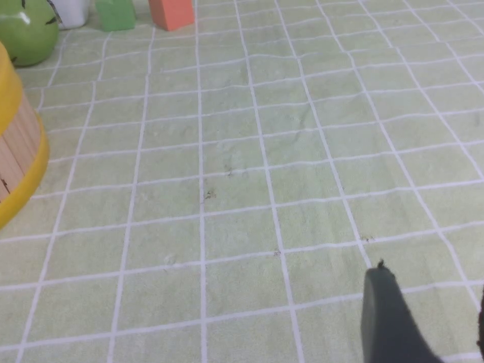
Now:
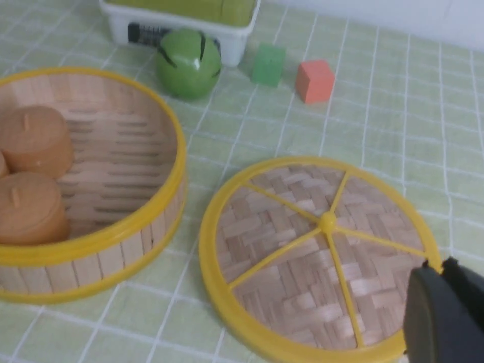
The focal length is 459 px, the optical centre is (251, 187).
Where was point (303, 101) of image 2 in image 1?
[166, 30]
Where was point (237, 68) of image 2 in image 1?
[84, 26]
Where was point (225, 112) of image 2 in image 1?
[80, 62]
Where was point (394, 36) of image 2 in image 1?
out of view
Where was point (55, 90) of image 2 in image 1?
out of view
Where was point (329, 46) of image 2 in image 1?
out of view
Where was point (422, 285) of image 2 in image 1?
on the gripper
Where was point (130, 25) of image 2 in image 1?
out of view
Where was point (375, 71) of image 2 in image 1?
out of view
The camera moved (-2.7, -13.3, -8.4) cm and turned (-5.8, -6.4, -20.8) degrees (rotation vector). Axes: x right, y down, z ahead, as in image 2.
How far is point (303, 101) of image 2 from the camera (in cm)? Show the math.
Match in image 1: (166, 30)
Lens distortion: small
Corrected for the turn = (166, 30) rotated by (5.8, 6.4, 20.8) degrees = (286, -33)
Shift in y = -33 - 101 = -134 px
Pixels from centre = -33 - 187 = -220 px
Depth = (focal length × move down - pixels from centre × move ahead) / shift = (459 × (-13.3) - (-220) × (-8.4)) / (-134) = (-6104.7 - 1848) / (-134) = -7952.7 / (-134) = 59.3 cm
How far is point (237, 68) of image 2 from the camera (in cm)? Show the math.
Match in image 1: (84, 26)
Lens distortion: small
Corrected for the turn = (84, 26) rotated by (5.8, 6.4, 20.8) degrees = (209, -64)
Shift in y = -64 - 68 = -132 px
Pixels from centre = -64 - 187 = -251 px
Depth = (focal length × move down - pixels from centre × move ahead) / shift = (459 × (-13.3) - (-251) × (-8.4)) / (-132) = (-6104.7 - 2108.4) / (-132) = -8213.1 / (-132) = 62.2 cm
